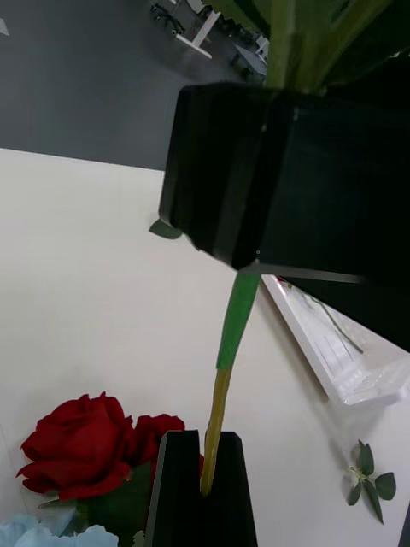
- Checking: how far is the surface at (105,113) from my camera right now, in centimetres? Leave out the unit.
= 215.5
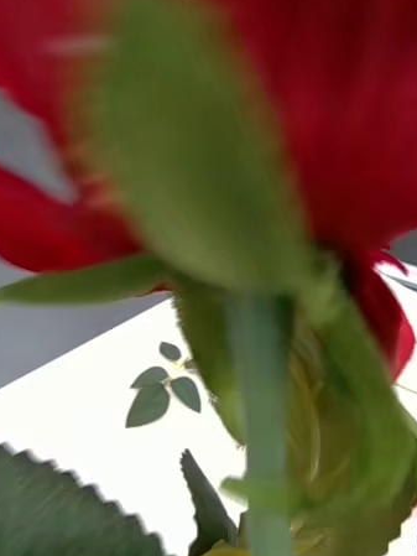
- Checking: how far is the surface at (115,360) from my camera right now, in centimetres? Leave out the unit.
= 66.7
